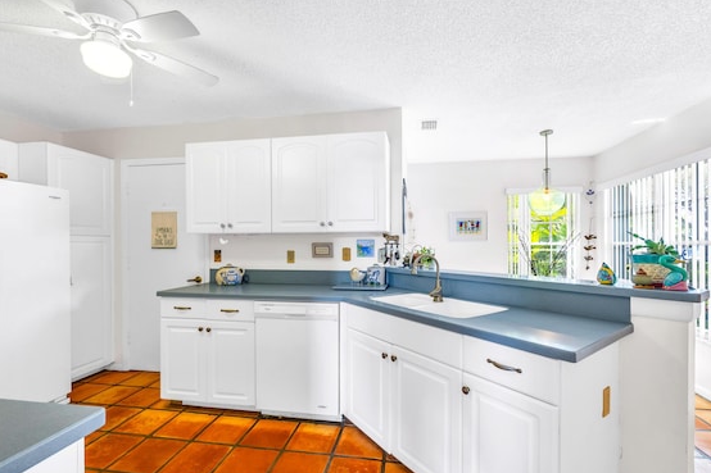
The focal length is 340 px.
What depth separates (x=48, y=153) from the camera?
292cm

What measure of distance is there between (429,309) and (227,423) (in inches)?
64.5

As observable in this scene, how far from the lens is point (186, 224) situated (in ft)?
9.92

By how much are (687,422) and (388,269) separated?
6.27ft

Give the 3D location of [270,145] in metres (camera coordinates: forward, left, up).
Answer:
(2.81, 0.68, 0.73)

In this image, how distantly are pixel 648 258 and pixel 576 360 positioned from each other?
70 cm

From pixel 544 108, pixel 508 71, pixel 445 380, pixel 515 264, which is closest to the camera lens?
pixel 445 380

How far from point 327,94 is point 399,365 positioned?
2062 millimetres

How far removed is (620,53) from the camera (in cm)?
209

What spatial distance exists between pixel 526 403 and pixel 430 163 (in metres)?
4.39

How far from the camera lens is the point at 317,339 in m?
2.33

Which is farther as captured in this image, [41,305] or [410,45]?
[41,305]

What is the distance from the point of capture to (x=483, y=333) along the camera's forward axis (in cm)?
139

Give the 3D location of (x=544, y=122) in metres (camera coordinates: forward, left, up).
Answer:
(3.36, -1.88, 1.12)

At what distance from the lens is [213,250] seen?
10.7 ft

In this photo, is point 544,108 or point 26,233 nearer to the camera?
point 26,233

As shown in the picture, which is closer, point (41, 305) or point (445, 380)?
point (445, 380)

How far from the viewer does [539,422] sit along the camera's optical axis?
1.19 meters

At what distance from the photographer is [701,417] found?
2.39 meters

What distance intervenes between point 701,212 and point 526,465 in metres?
3.12

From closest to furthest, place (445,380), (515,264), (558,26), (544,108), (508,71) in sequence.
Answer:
(445,380) < (558,26) < (508,71) < (544,108) < (515,264)

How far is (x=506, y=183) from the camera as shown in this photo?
5027mm

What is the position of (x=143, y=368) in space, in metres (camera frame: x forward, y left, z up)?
(3.36, 2.05, -1.29)
